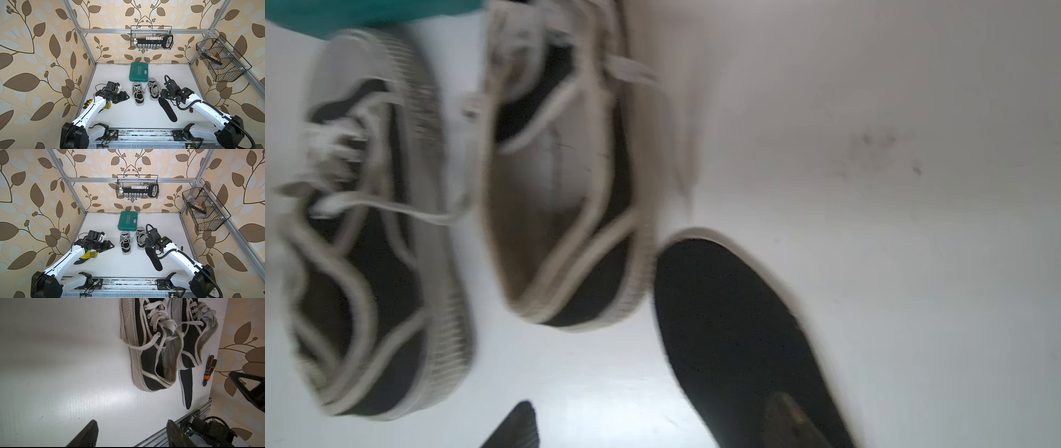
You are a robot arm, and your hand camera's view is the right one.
Q1. Along the gripper's pointing direction, would the black insole @ (734, 325) lie beyond a 20 cm advance? Return JSON.
A1. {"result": false}

Q2. How far across, left or right, is the black insole @ (734, 325) from the jaws? I need it in cm. Return JSON. Count left as positive.
A2. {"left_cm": -5.5}

